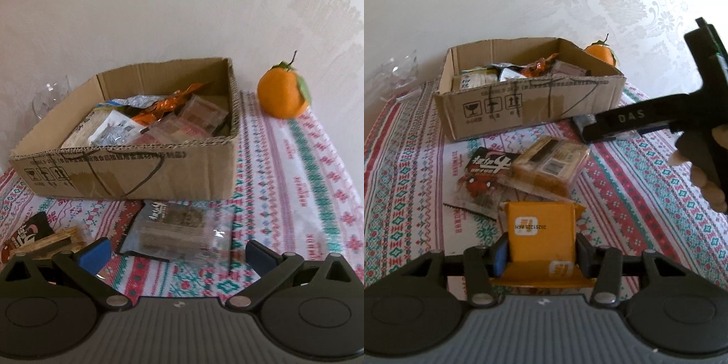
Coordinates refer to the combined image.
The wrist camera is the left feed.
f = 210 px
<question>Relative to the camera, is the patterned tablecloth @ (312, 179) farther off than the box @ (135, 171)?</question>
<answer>Yes.</answer>
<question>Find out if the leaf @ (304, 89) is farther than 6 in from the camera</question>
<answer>Yes.</answer>
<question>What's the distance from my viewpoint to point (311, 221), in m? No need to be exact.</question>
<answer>Estimated at 0.16 m.</answer>
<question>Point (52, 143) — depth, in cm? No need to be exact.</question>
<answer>The camera is 26 cm from point (52, 143).</answer>
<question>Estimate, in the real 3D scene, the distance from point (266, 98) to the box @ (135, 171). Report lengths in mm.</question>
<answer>My estimate is 233 mm.</answer>
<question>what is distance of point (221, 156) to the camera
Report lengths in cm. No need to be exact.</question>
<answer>The depth is 14 cm.</answer>
